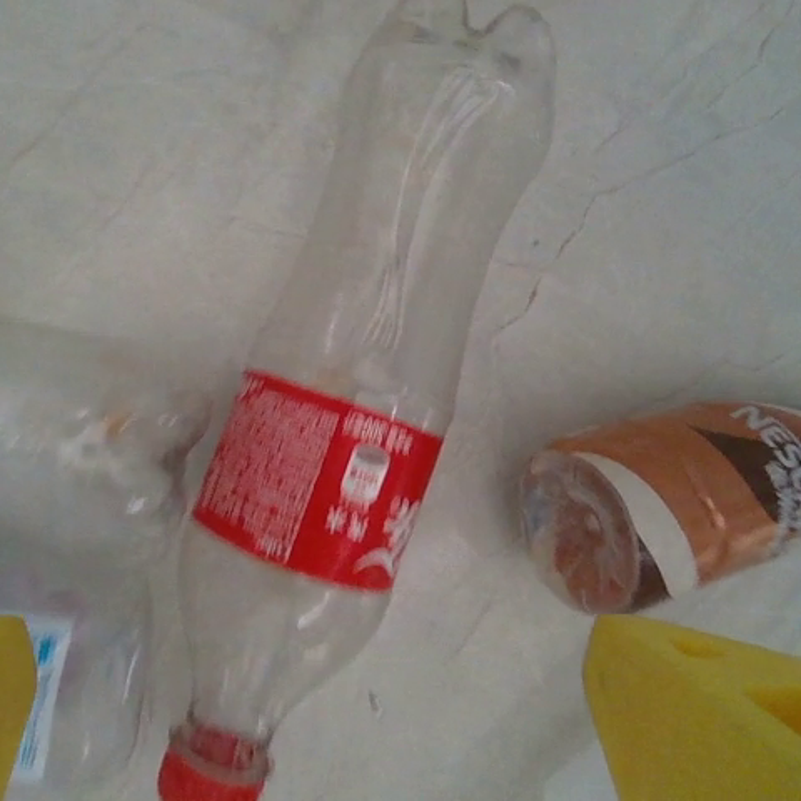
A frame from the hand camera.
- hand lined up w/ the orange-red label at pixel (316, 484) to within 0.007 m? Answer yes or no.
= No.
